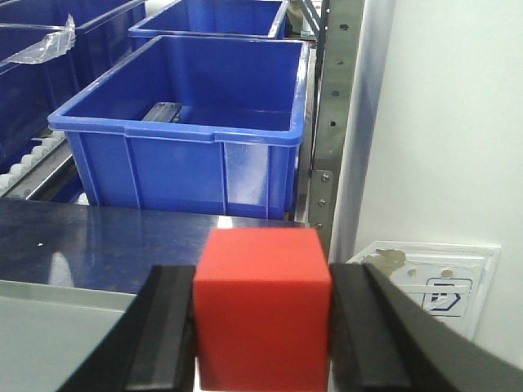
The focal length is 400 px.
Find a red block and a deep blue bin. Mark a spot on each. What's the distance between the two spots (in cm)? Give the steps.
Red block: pixel (262, 279), depth: about 8.9 cm
Deep blue bin: pixel (224, 161), depth: about 56.8 cm
Gap in the image plane: about 7.2 cm
Depth gap = 56.8 - 8.9 = 47.9 cm
Distance = sqrt(gap in the image plane^2 + depth gap^2) = sqrt(7.2^2 + 47.9^2) = 48.4 cm
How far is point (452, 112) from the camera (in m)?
0.727
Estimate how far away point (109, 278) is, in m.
0.476
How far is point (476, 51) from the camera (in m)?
0.678
